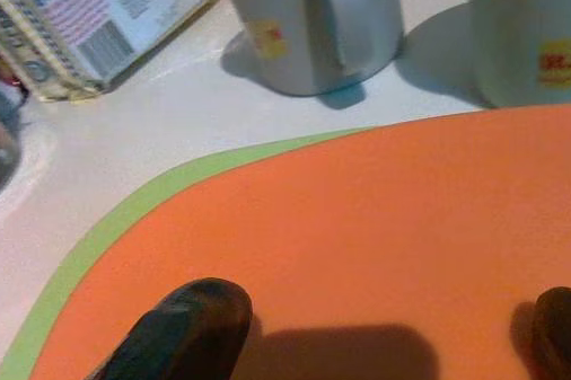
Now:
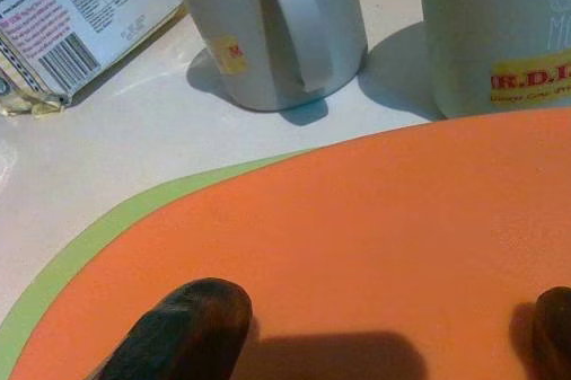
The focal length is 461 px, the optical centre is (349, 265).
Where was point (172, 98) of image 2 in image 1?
[207, 83]
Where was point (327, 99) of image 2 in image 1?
[365, 83]
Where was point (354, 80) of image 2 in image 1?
[392, 64]
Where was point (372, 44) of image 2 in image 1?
[411, 27]
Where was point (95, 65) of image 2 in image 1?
[131, 52]
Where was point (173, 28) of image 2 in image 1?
[209, 11]
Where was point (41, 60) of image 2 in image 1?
[79, 46]
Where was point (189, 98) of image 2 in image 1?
[223, 83]
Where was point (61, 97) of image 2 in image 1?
[98, 83]
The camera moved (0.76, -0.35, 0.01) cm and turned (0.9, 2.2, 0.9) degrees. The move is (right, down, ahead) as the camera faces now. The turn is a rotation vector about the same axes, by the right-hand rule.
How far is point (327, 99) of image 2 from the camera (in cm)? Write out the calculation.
Match in image 1: (365, 83)
Lens distortion: small
Without the rotation = (365, 83) rotated by (-0.9, -2.2, -0.9) degrees = (344, 91)
Disparity in x = 344 - 327 = 17 px
Pixels from centre = 344 - 349 = -5 px
Depth = (focal length × move right - pixels from centre × move ahead) / disparity = (461 × 0.76 - (-5) × 0.01) / 17 = (350.36 - (-0.05)) / 17 = 350.41 / 17 = 20.6 cm
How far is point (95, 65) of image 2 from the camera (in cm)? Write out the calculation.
Match in image 1: (131, 52)
Lens distortion: small
Without the rotation = (131, 52) rotated by (-0.9, -2.2, -0.9) degrees = (107, 60)
Disparity in x = 107 - 95 = 12 px
Pixels from centre = 107 - 349 = -242 px
Depth = (focal length × move right - pixels from centre × move ahead) / disparity = (461 × 0.76 - (-242) × 0.01) / 12 = (350.36 - (-2.42)) / 12 = 352.78 / 12 = 29.4 cm
